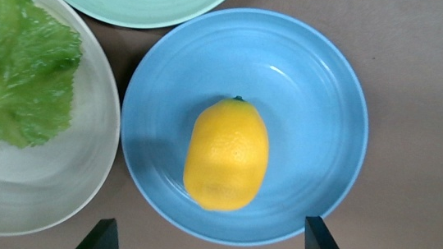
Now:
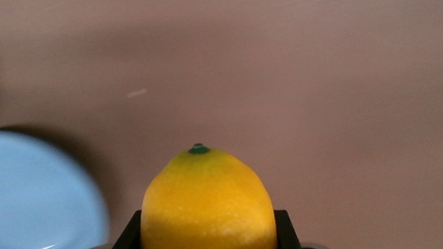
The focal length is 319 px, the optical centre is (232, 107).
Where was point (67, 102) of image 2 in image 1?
[360, 11]
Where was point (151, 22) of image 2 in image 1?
out of view
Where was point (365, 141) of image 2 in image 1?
out of view
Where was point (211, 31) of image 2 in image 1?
out of view
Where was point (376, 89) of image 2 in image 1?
out of view
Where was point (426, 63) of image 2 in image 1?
out of view
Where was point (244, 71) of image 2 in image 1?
out of view
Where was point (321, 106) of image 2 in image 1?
out of view
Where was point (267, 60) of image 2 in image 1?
out of view
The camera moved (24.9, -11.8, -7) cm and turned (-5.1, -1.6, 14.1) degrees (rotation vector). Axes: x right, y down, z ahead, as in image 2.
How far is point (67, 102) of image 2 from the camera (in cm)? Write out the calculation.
Same point in image 1: (360, 11)
Lens distortion: small
Corrected for the turn = (360, 11) rotated by (5.1, 1.6, -14.1) degrees = (343, -53)
Parallax in x = 343 − 67 = 276 px
Pixels from centre = 343 − 232 = 111 px
Depth = (focal length × move right − pixels from centre × move ahead) ÷ parallax = (319 × 24.9 − 111 × (-7)) ÷ 276 = (7943.1 − (-777)) ÷ 276 = 8720.1 ÷ 276 = 31.6 cm
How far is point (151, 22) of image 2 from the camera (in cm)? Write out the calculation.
Same point in image 1: out of view, so can't triangulate
Depth by eye ≈ 29.3 cm
